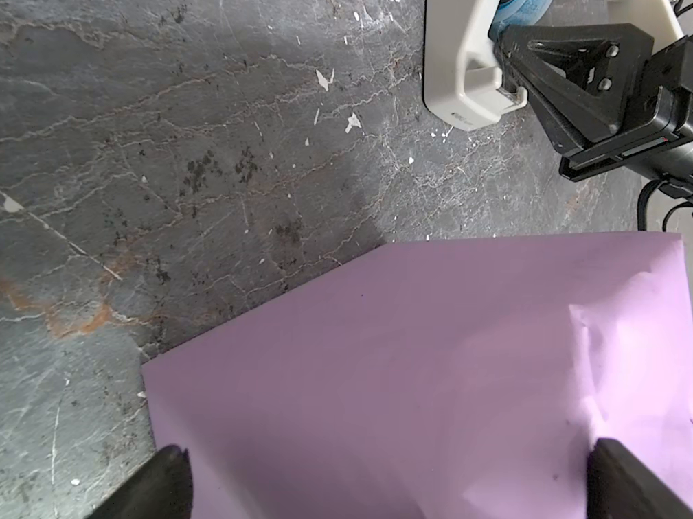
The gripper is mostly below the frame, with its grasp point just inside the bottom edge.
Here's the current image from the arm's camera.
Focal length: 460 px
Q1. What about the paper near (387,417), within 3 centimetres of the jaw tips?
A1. Yes.

